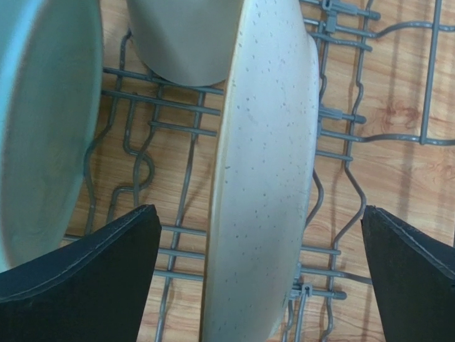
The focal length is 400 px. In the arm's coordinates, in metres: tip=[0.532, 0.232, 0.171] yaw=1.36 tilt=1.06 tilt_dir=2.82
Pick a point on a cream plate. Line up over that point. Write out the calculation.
Cream plate: at (263, 181)
Spot straight below the gripper: (261, 217)
Gap right in the picture ≈ -0.007 m
Gap up in the picture ≈ 0.007 m
Picture right, in the arm's axes = (cos(yaw), sin(yaw)) = (cos(1.36), sin(1.36)) = (0.209, 0.978)
Picture up, in the arm's axes = (-sin(yaw), cos(yaw)) = (-0.978, 0.209)
Move = gap right · picture right + gap up · picture up = -0.007 · (0.209, 0.978) + 0.007 · (-0.978, 0.209) = (-0.008, -0.005) m
Goal = tip + move = (0.532, 0.232) + (-0.008, -0.005) = (0.524, 0.227) m
Length of the move = √((-0.008)² + (-0.005)²) = 0.009 m
Lined up to begin with (within 0.02 m)? 0.009 < 0.02, so yes
